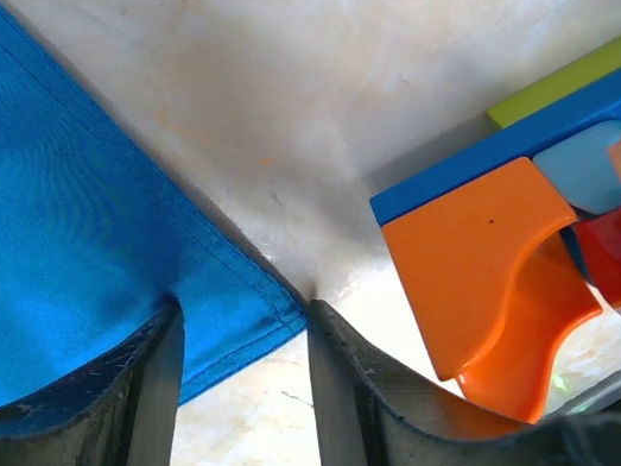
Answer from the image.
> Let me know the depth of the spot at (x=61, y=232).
About 0.124 m
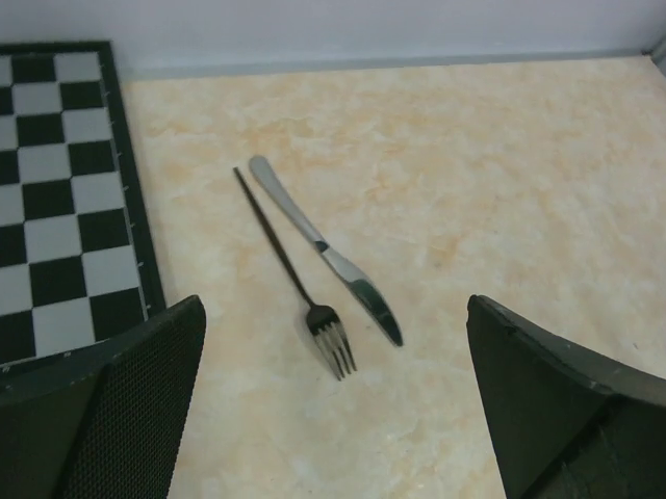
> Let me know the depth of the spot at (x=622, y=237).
About 0.521 m
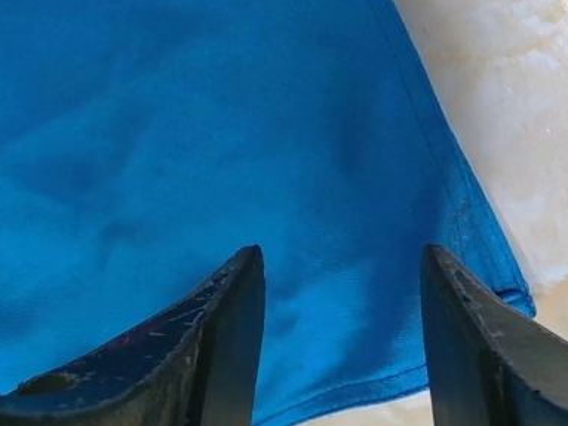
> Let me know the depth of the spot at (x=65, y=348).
About 0.222 m
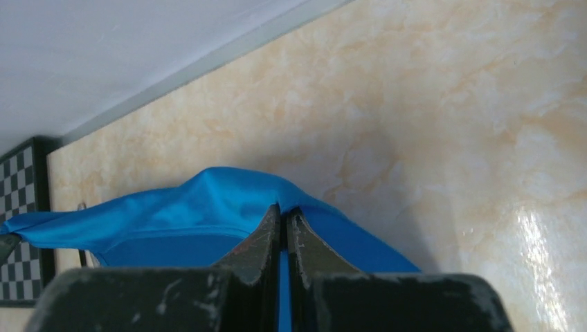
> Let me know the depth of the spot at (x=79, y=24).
About 0.298 m
